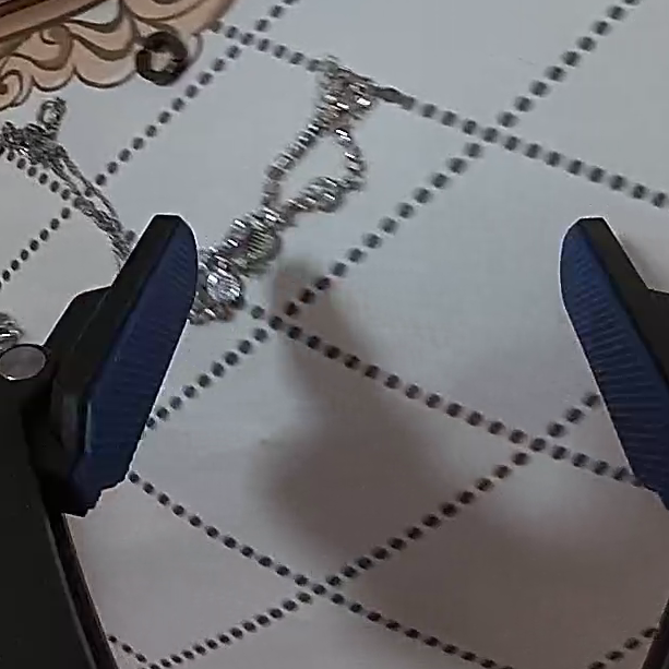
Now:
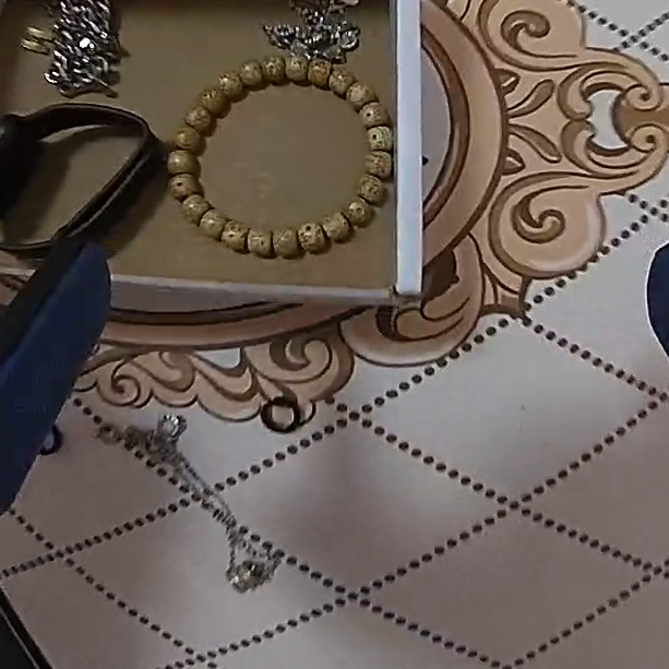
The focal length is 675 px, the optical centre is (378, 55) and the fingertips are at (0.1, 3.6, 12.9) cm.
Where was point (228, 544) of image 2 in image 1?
[115, 258]
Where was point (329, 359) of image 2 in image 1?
out of view
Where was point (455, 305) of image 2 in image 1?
out of view
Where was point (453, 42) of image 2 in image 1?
out of view
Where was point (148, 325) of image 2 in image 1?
[28, 7]
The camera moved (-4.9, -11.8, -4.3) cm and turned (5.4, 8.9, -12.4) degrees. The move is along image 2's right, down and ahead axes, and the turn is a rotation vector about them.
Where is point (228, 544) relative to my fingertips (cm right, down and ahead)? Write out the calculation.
Same point in image 1: (115, 258)
Lens distortion: large, but it mostly cancels out here
Corrected for the turn = (115, 258) rotated by (-5.4, -8.9, 12.4) degrees = (-76, 268)
Disparity in x = -76 − 228 = -304 px
Pixels from centre = -76 − 378 = -454 px
Depth = (focal length × move right − pixels from centre × move ahead) ÷ disparity = (675 × (-4.9) − (-454) × (-4.3)) ÷ (-304) = (-3307.5 − 1952.2) ÷ (-304) = -5259.7 ÷ (-304) = 17.3 cm
Right of the camera ≈ -4.9 cm
Down from the camera ≈ 15.9 cm
From the fingertips = (right, down, depth) − fingertips = (-4.9, 15.9, 17.3) − (0.1, 3.6, 12.9) = (-5.0, 12.3, 4.4) cm
Would the fingertips close on that exact spot? no
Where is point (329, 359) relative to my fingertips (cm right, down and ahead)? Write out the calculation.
Same point in image 1: out of view, so can't triangulate
Depth ≈ 20.8 cm
Right of the camera ≈ -1.6 cm
Down from the camera ≈ 10.1 cm
From the fingertips = (right, down, depth) − fingertips = (-1.6, 10.1, 20.8) − (0.1, 3.6, 12.9) = (-1.7, 6.5, 7.9) cm
Would the fingertips close on that exact spot? no
